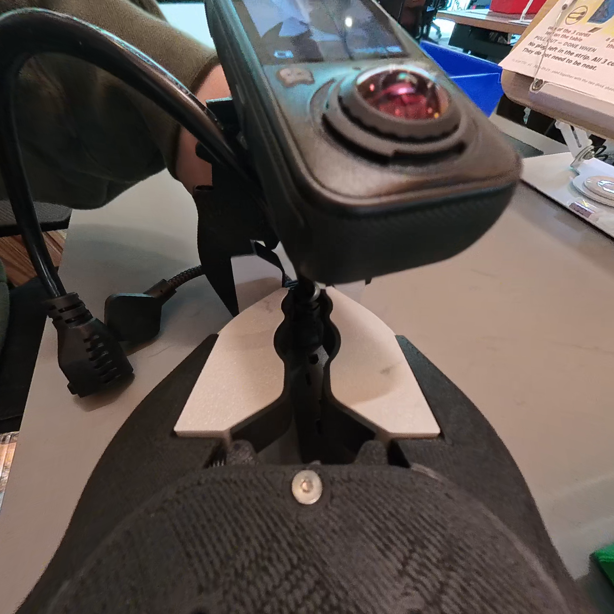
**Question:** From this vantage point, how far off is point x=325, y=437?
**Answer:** 6.4 inches

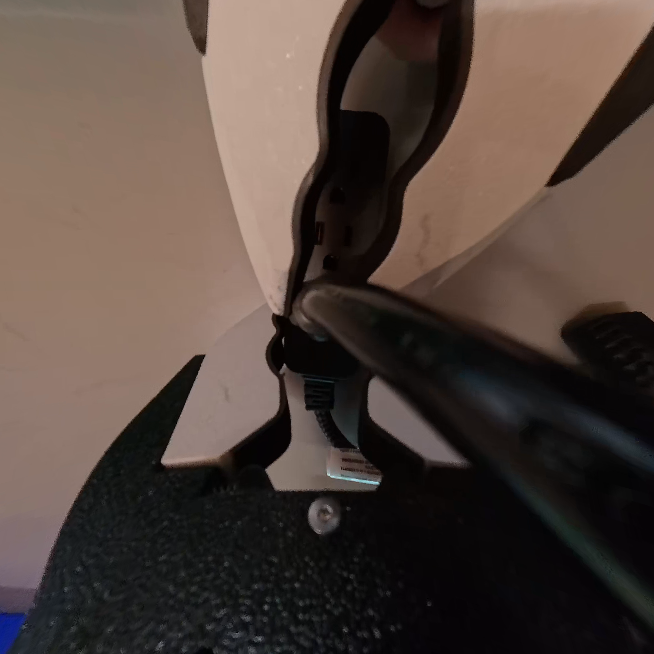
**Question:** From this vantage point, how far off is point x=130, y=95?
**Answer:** 5.5 inches

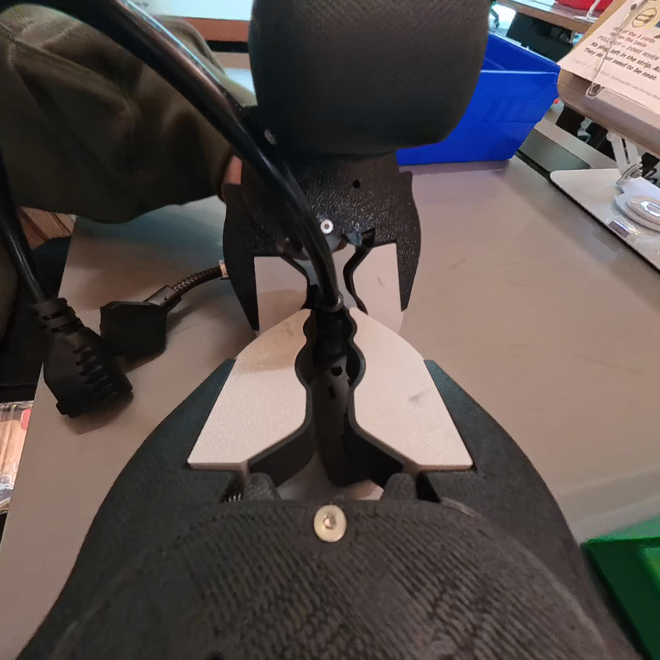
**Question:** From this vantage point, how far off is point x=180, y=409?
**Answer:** 3.0 inches

